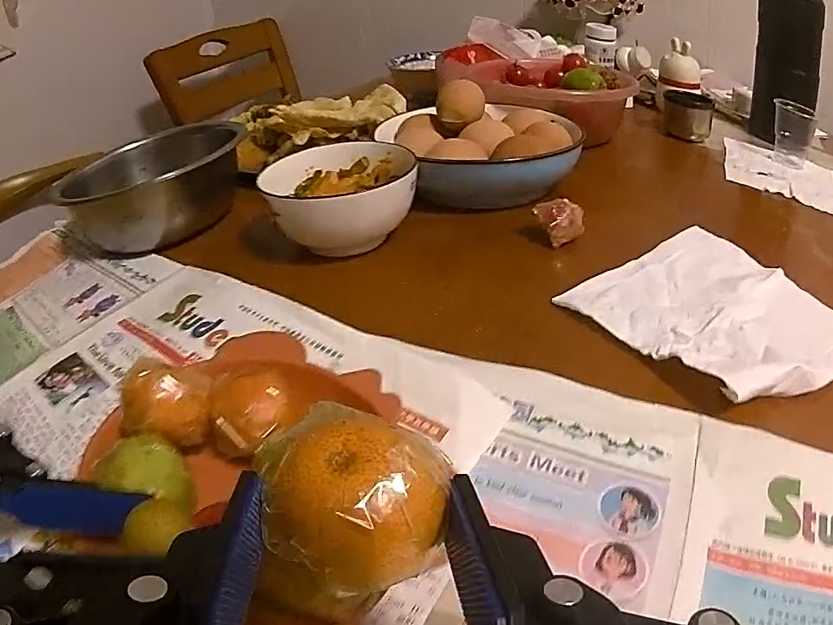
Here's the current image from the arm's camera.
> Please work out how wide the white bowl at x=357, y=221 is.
About 97 millimeters, judging by the image.
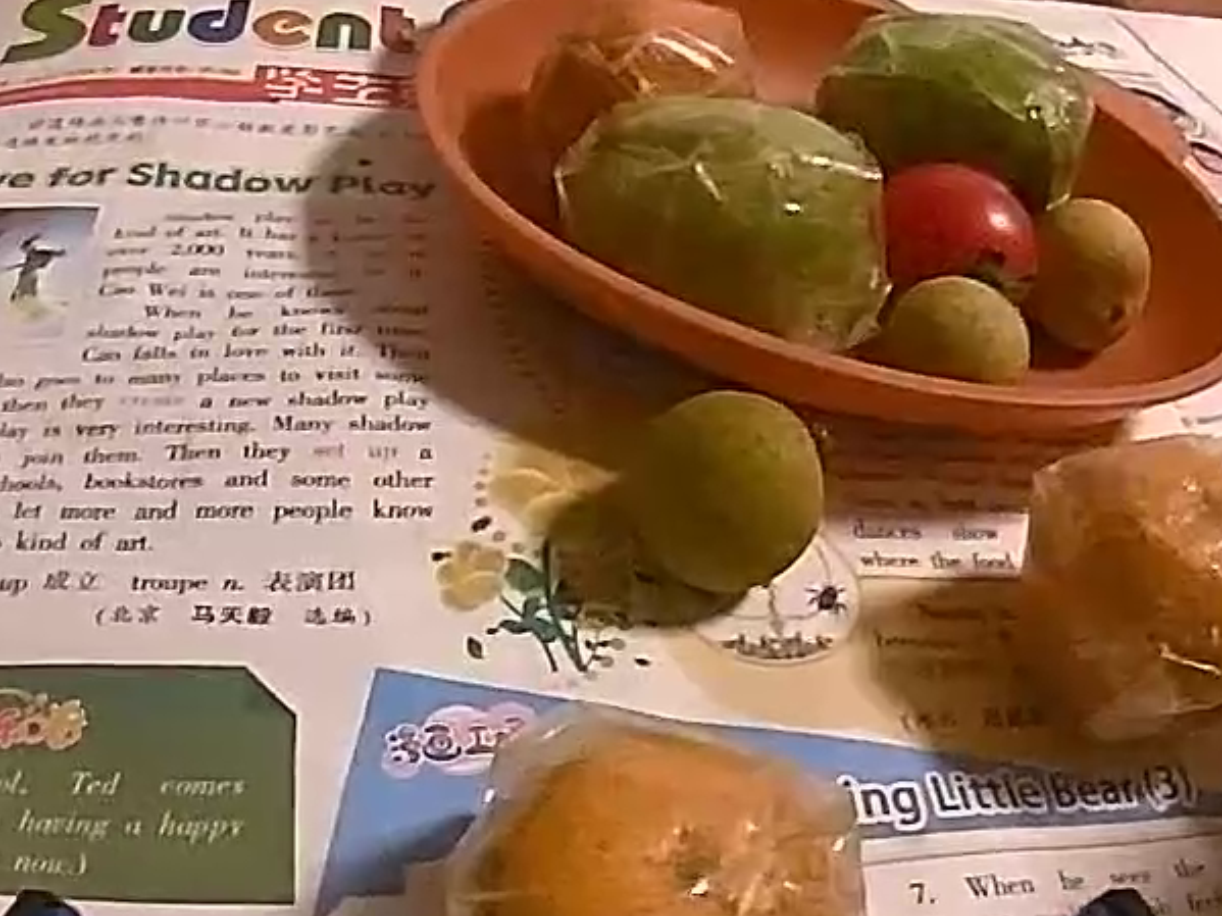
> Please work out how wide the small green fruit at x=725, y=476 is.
About 26 millimeters, judging by the image.
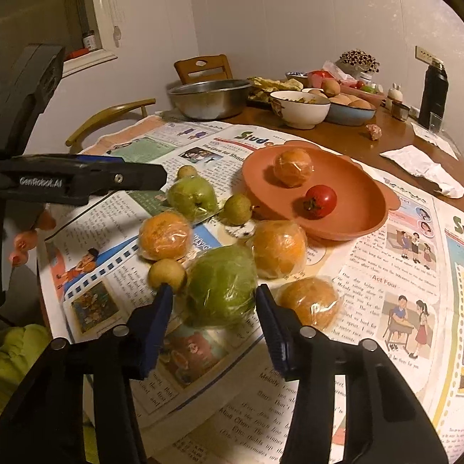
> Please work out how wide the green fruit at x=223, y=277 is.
About 40 millimeters, judging by the image.
